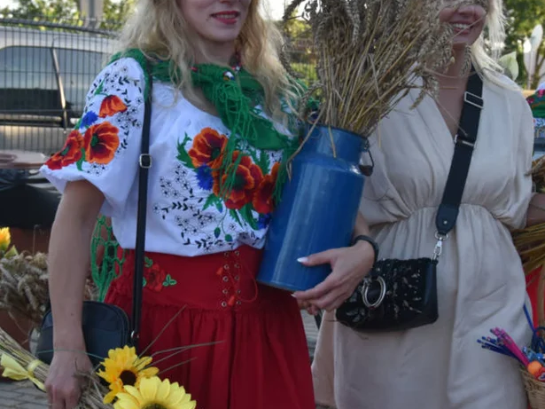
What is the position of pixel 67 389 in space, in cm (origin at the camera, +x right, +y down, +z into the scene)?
(-49, 44, 244)

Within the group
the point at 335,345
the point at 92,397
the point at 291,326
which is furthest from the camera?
the point at 335,345

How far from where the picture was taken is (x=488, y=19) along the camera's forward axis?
3.47 meters

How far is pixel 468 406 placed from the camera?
3.10 meters

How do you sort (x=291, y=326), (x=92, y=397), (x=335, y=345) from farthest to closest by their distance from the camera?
(x=335, y=345), (x=291, y=326), (x=92, y=397)

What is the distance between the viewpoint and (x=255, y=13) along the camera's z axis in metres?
3.01

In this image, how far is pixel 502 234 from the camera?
3.24 metres

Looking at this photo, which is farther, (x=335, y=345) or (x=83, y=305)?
(x=335, y=345)

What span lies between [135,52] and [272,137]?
0.43m

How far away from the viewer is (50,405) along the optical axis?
2.49 metres

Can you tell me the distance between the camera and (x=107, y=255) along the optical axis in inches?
112

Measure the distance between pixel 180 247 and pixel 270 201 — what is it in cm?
29

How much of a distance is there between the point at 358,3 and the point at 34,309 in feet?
4.19

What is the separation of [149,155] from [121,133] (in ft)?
0.29

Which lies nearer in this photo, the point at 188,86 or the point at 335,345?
the point at 188,86

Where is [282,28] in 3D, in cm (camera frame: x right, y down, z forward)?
(3, -52, 303)

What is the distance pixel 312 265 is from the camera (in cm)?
263

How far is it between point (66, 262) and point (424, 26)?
1149 millimetres

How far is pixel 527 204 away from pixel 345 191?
0.91 meters

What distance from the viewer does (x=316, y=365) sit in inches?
138

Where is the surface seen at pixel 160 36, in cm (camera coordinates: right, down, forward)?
(-31, -46, 281)

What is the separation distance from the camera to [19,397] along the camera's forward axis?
20.0 ft
